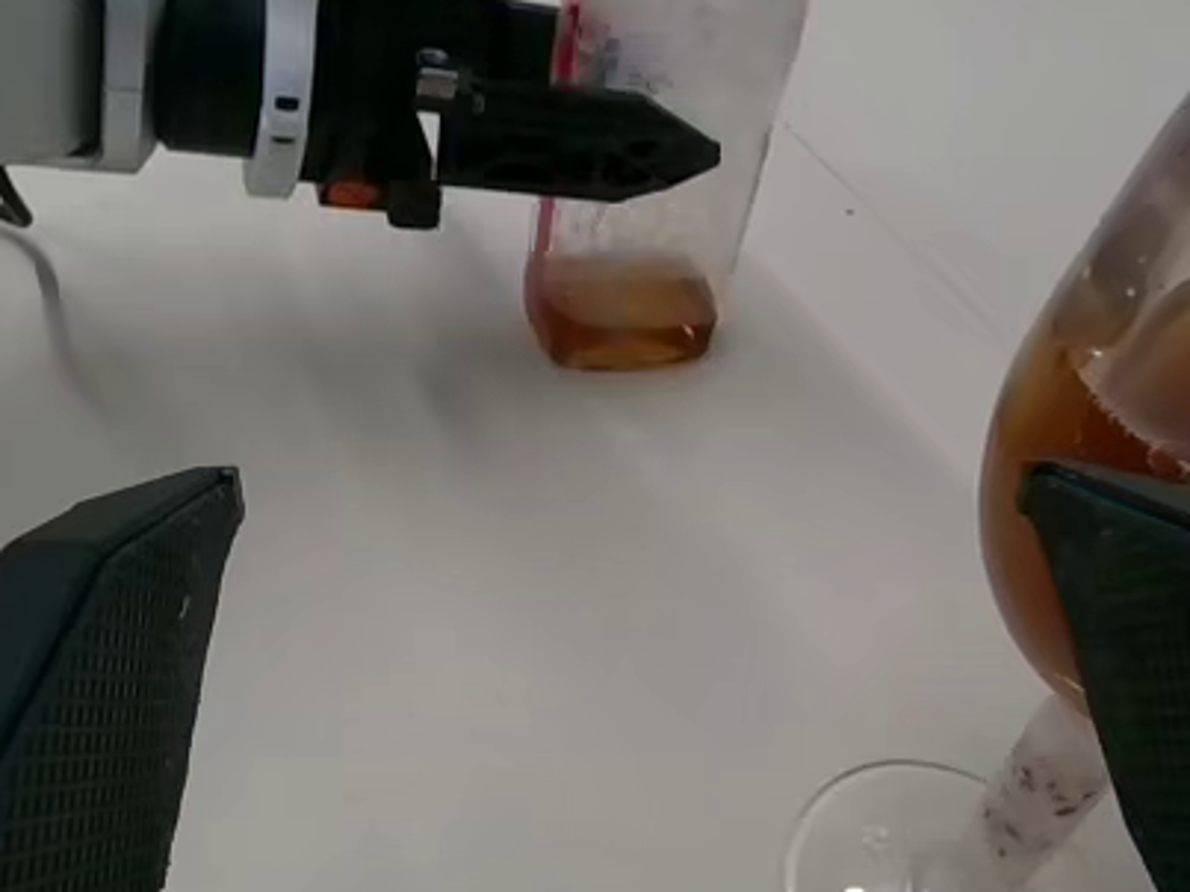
Tell me how wide the drink seen at 606,311 is.
3.4cm

Report the depth value at the drink seen at 606,311.
35.7cm

Need the drink seen at 606,311's length.
6.0cm

